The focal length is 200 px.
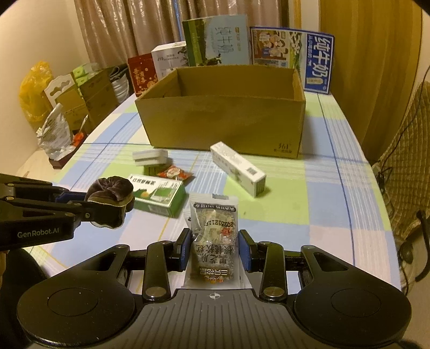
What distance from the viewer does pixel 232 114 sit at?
33.9 cm

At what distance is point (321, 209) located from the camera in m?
0.293

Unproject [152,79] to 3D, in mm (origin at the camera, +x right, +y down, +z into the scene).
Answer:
(-234, -404, 661)

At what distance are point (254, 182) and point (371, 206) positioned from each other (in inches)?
8.78

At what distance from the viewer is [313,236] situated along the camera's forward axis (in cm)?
26.4

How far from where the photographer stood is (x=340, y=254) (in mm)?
236

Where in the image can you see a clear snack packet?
(214, 236)

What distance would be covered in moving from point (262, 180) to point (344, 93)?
654 mm

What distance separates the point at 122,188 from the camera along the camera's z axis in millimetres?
181

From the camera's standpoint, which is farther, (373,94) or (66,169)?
(373,94)

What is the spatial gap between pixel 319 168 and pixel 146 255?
36.3 centimetres

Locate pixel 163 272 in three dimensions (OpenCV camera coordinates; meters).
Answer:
(-0.019, 0.033, 0.069)

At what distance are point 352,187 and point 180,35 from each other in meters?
1.541

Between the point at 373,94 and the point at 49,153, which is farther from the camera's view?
the point at 49,153

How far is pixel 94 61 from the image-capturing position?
4.739ft

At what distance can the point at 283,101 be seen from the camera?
293 mm

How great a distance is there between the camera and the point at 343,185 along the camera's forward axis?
1.043ft

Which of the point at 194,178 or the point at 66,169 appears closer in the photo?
the point at 194,178
